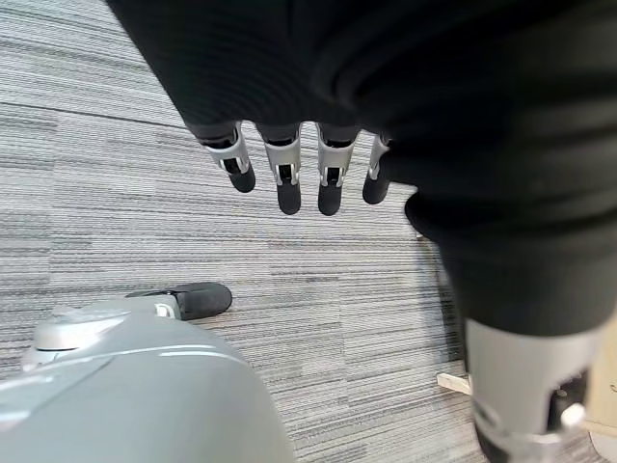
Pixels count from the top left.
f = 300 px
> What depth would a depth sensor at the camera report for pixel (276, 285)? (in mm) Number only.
601
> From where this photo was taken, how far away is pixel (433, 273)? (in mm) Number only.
777
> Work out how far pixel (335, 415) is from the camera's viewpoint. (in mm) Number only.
626
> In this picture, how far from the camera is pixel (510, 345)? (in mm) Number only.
68
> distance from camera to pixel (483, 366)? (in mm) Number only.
77
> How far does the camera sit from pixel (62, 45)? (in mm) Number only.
512
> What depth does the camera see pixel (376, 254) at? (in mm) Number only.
707
